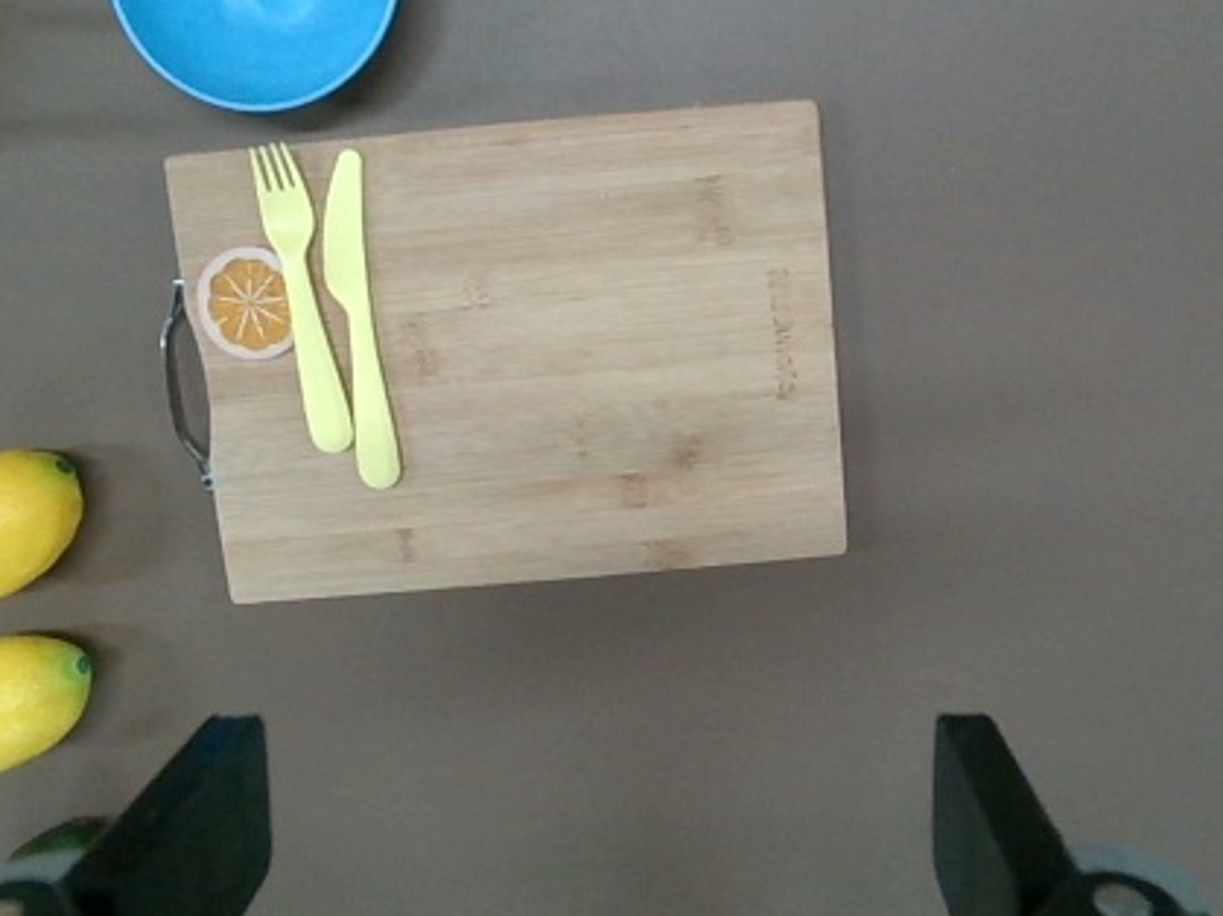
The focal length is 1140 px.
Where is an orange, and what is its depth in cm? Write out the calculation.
Pixel: (240, 284)
Endpoints: (243, 249), (243, 357)
Apparent size = 357 - 249 = 108 px
Physical size ≈ 5.5 cm
Depth = focal length * physical size / apparent size = 1140 * 5.5 / 108 = 58.1 cm
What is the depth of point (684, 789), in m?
0.63
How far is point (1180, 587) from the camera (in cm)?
61.5
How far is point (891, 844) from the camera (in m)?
0.63
